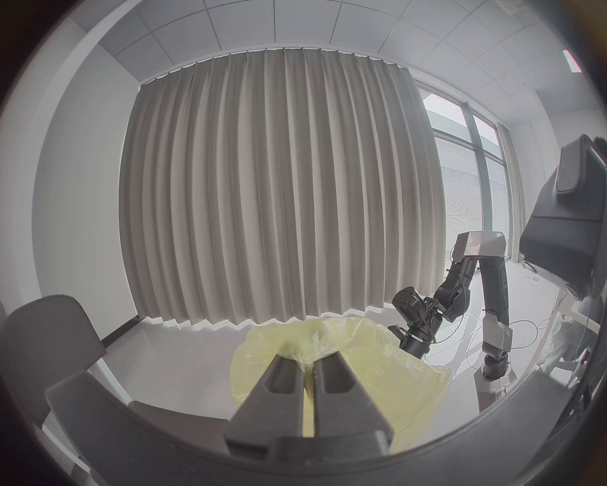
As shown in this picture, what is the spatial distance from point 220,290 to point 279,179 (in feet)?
3.62

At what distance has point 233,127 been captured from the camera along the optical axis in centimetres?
114.7

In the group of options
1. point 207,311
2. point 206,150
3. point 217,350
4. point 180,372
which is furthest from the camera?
point 207,311

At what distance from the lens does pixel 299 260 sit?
4.342 feet

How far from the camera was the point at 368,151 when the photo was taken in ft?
4.21

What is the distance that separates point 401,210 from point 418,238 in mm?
334

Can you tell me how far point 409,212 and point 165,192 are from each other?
2297 millimetres

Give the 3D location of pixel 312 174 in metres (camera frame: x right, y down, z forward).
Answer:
(0.069, -0.559, 1.246)

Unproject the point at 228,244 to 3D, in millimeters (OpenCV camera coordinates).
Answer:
(-626, 2, 1292)

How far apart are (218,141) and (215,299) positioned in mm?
1386

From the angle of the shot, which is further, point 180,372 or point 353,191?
point 353,191

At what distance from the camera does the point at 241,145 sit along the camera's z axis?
1165 mm

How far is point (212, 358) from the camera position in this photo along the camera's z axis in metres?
0.95

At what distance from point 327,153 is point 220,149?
90.1cm

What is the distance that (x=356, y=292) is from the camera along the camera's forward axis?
1.46 m

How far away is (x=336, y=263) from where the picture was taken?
54.63 inches

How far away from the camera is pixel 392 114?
1.25 metres

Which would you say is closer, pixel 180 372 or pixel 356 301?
pixel 180 372

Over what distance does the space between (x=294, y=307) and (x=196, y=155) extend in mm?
1612

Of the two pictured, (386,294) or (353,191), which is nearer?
(353,191)

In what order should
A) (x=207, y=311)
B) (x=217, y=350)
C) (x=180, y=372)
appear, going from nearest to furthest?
(x=180, y=372), (x=217, y=350), (x=207, y=311)

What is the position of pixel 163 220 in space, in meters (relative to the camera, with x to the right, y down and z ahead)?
(-1.266, -0.219, 1.191)

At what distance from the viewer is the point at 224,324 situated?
139.0 centimetres
